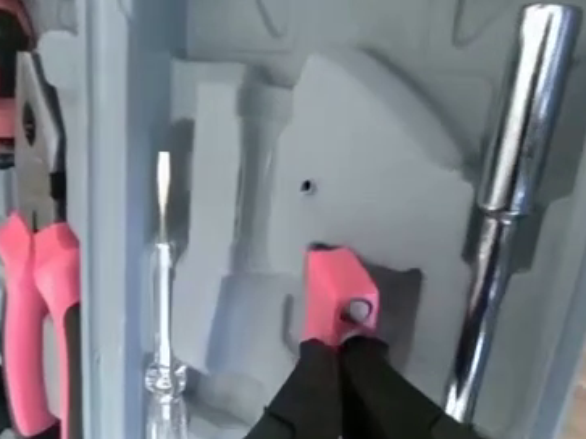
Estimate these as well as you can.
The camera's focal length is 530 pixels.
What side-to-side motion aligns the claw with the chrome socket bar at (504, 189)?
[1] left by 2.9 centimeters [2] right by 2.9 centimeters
[2] right by 2.9 centimeters

